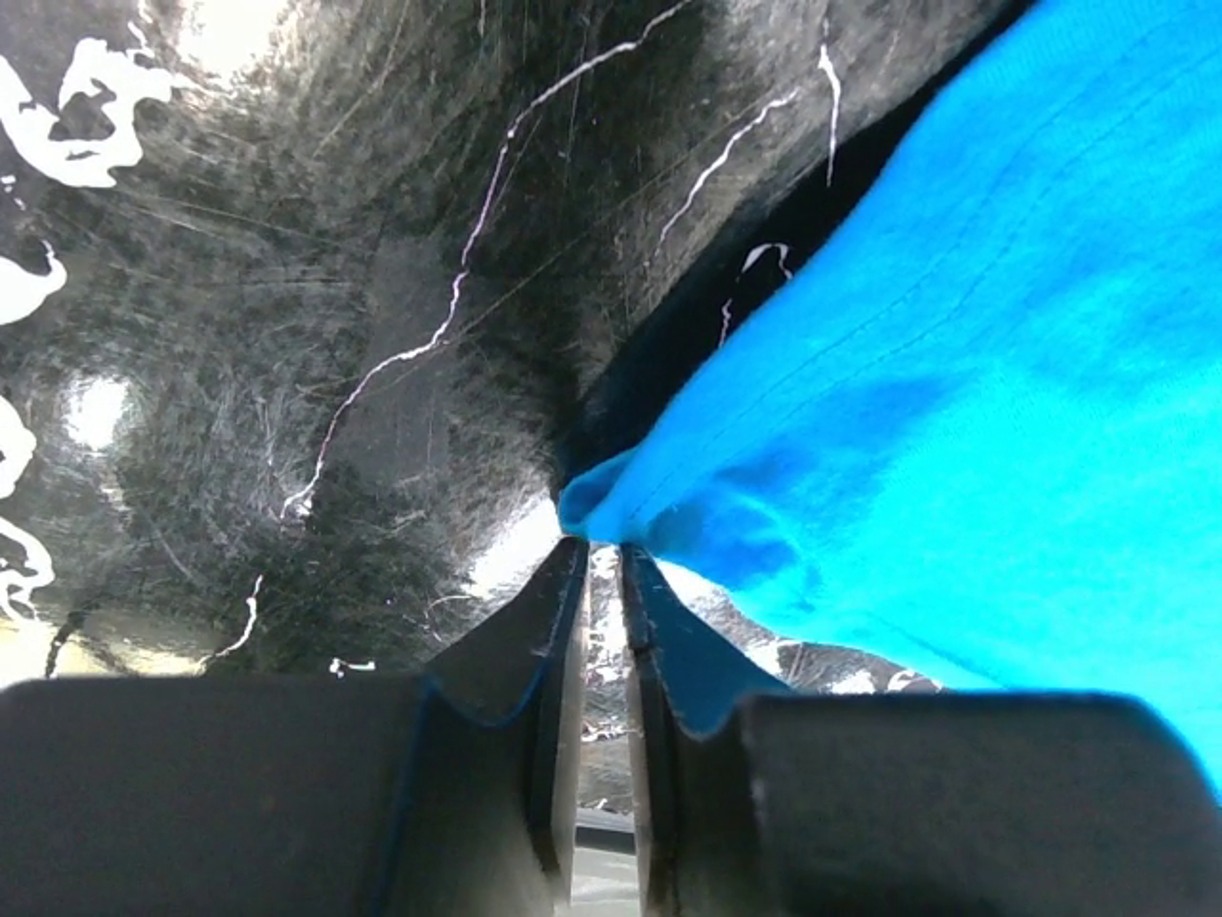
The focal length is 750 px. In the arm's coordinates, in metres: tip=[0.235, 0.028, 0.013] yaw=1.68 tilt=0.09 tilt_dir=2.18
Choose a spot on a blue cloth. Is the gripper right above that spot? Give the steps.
Blue cloth: at (944, 467)
Going straight down, the gripper lands at: (603, 552)
Error right in the image ≈ 0.059 m
Error up in the image ≈ 0.030 m
Image right, in the arm's axes = (cos(yaw), sin(yaw)) = (cos(1.68), sin(1.68)) = (-0.109, 0.994)
Image up, in the arm's axes = (-sin(yaw), cos(yaw)) = (-0.994, -0.109)
Move = error right · image right + error up · image up = 0.059 · (-0.109, 0.994) + 0.030 · (-0.994, -0.109) = (-0.036, 0.055) m
Goal = tip + move = (0.235, 0.028) + (-0.036, 0.055) = (0.199, 0.083) m
Length of the move = √((-0.036)² + 0.055²) = 0.066 m
Lined up (within 0.02 m)? 0.066 ≥ 0.02, so no
